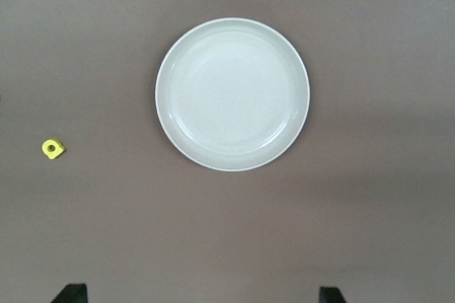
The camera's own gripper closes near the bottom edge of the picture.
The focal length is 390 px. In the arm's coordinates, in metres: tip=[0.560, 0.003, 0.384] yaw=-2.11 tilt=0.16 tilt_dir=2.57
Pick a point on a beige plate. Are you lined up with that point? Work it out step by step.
Beige plate: pixel (232, 93)
Where the gripper would land: (222, 120)
Gap right in the image ≈ 0.013 m
Gap up in the image ≈ 0.036 m
Image right, in the arm's axes = (cos(yaw), sin(yaw)) = (cos(-2.11), sin(-2.11)) = (-0.513, -0.858)
Image up, in the arm's axes = (-sin(yaw), cos(yaw)) = (0.858, -0.513)
Move = gap right × image right + gap up × image up = 0.013 × (-0.513, -0.858) + 0.036 × (0.858, -0.513) = (0.024, -0.030) m
New position = tip + move = (0.560, 0.003) + (0.024, -0.030) = (0.584, -0.027) m
Length of the move = √(0.024² + (-0.030)²) = 0.038 m
Lined up (within 0.02 m)? 0.038 ≥ 0.02, so no
